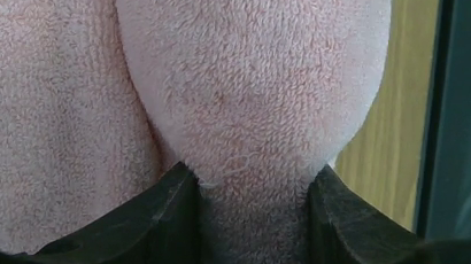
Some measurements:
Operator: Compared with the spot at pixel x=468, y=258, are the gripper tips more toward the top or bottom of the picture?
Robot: The gripper tips are nearer the top of the picture than the spot at pixel x=468, y=258.
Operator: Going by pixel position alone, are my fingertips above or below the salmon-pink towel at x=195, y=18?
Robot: The fingertips appear below the salmon-pink towel at x=195, y=18 in the picture.
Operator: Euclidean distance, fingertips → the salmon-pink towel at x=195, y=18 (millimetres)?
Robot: My estimate: 55 millimetres.
